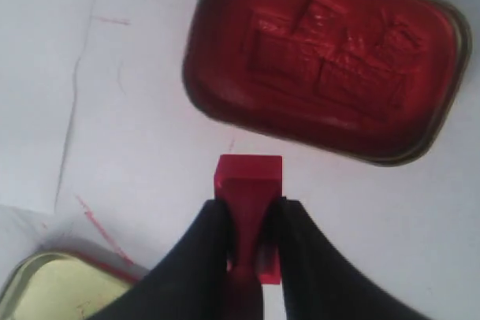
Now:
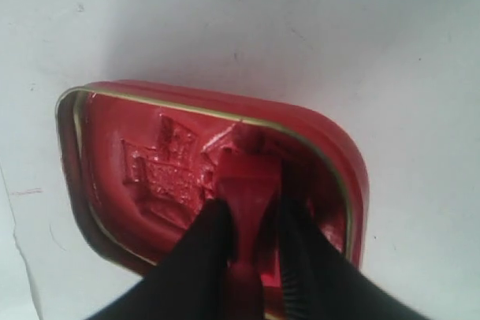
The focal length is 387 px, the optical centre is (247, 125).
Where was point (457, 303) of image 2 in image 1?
[468, 241]
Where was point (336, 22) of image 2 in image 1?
out of view
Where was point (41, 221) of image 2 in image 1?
[113, 56]
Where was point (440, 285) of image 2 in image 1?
[461, 219]
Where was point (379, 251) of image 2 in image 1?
[422, 172]
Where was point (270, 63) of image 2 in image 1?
out of view
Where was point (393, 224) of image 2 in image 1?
[442, 149]
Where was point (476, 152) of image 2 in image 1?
out of view
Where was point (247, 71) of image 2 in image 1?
out of view
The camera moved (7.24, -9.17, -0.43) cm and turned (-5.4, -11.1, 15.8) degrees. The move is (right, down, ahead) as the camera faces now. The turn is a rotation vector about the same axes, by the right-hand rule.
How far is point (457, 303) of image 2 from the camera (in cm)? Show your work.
In image 1: (468, 241)
Lens distortion: small
Without the rotation = (468, 241) rotated by (5.4, 11.1, -15.8) degrees = (598, 133)
Disparity in y = 133 - 303 = -170 px
Pixels from centre = 133 - 125 = 8 px
Depth = (focal length * move down - pixels from centre * move ahead) / disparity = (387 * (-9.17) - 8 * (-0.43)) / (-170) = (-3548.79 - (-3.44)) / (-170) = -3545.35 / (-170) = 20.9 cm
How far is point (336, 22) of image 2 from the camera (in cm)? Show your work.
In image 1: out of view, so can't triangulate
Estimated depth ≈ 17.1 cm
